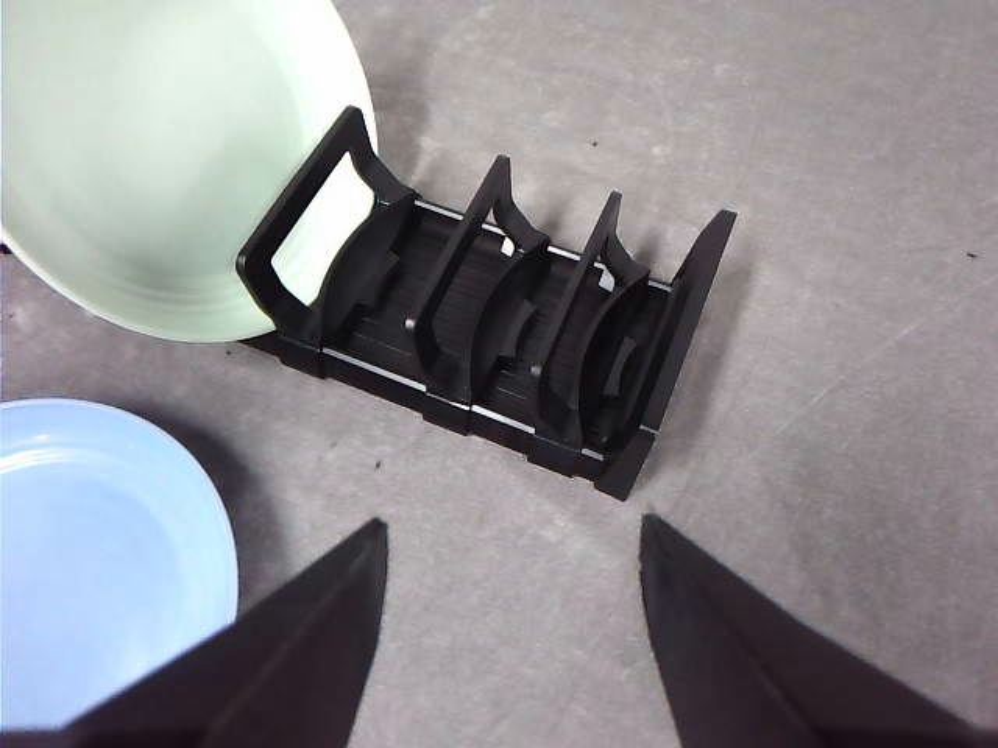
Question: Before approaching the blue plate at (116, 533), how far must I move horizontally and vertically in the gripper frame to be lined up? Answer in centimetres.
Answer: Left: 17.8 centimetres; down: 11.1 centimetres

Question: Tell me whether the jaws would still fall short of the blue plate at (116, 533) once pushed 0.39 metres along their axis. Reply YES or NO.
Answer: NO

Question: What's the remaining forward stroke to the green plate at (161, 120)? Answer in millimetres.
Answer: 242 millimetres

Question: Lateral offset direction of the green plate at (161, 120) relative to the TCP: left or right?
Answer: Left

